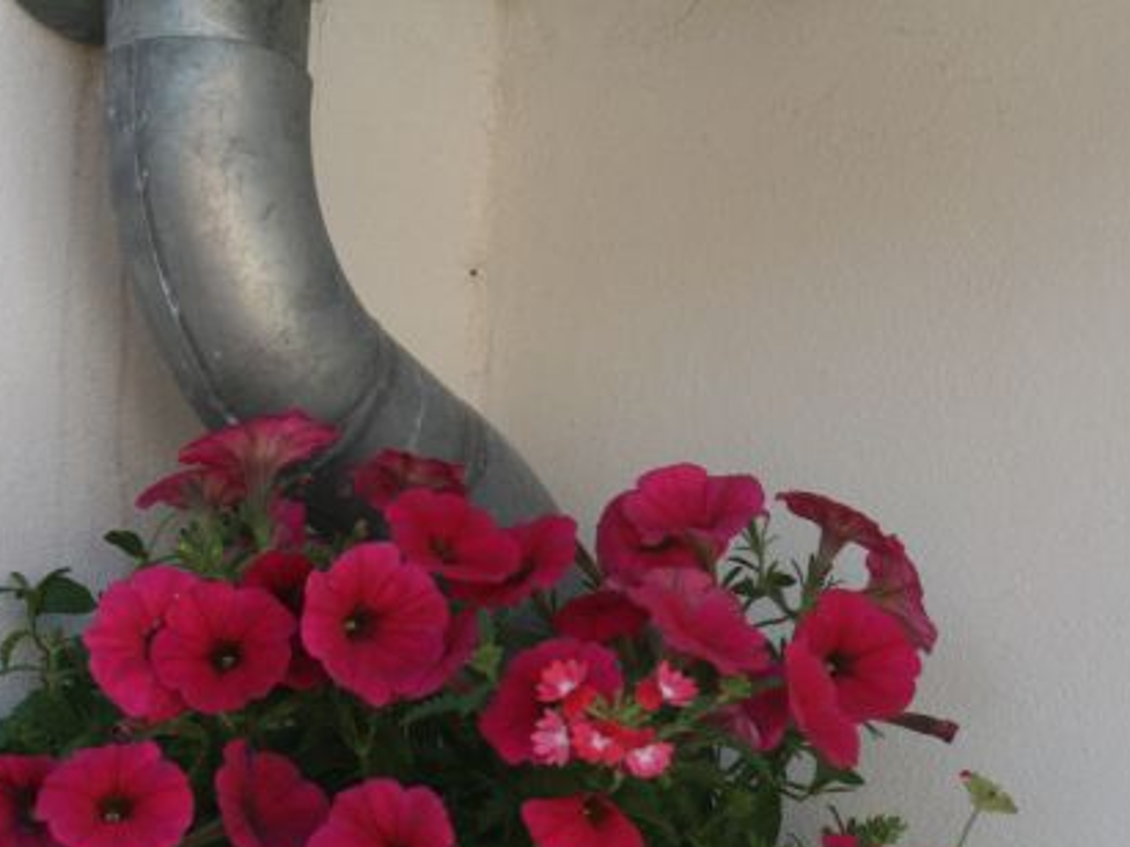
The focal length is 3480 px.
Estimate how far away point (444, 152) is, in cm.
201.3
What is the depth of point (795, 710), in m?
1.513
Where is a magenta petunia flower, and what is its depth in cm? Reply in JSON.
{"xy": [240, 460], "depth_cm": 160.8}
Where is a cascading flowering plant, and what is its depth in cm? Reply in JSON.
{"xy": [422, 831], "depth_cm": 150.6}
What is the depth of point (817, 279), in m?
1.874
